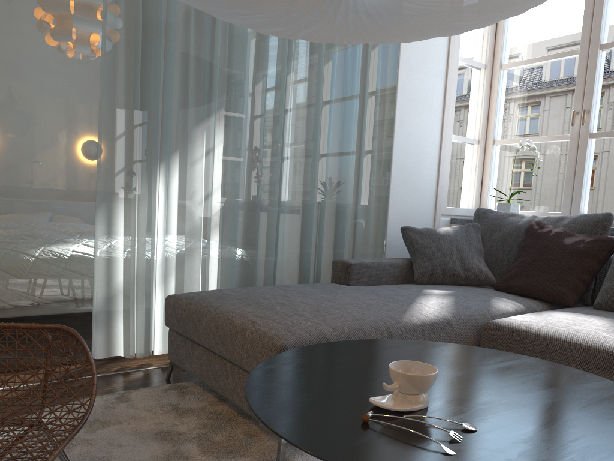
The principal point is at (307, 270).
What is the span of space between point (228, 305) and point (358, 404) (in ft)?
3.94

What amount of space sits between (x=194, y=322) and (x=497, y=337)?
1219 millimetres

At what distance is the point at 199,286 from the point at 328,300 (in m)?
0.79

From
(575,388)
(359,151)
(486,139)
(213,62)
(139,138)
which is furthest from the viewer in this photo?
(486,139)

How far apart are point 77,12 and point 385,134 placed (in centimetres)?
184

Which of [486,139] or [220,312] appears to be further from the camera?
[486,139]

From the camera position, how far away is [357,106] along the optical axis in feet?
10.4

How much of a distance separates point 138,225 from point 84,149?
401 millimetres

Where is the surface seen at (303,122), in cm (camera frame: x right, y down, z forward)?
(-2, -82, 295)

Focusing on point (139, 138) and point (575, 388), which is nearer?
point (575, 388)

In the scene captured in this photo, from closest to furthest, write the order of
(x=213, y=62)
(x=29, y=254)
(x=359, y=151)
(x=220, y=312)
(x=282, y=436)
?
1. (x=282, y=436)
2. (x=220, y=312)
3. (x=29, y=254)
4. (x=213, y=62)
5. (x=359, y=151)

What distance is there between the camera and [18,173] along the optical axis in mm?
2161

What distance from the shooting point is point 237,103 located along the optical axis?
2698 mm

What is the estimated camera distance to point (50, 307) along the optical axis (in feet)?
7.54

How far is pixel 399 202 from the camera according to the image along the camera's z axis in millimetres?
3473

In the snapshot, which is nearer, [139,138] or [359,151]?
[139,138]

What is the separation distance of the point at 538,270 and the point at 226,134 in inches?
67.6

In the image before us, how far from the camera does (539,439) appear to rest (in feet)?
2.85

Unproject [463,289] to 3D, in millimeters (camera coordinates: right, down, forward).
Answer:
(821, 101, 2788)

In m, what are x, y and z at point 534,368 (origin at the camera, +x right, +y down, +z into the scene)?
(0.55, 0.24, 1.28)

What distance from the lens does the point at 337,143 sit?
3.11 metres

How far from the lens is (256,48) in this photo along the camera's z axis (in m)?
2.72

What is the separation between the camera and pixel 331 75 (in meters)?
3.02
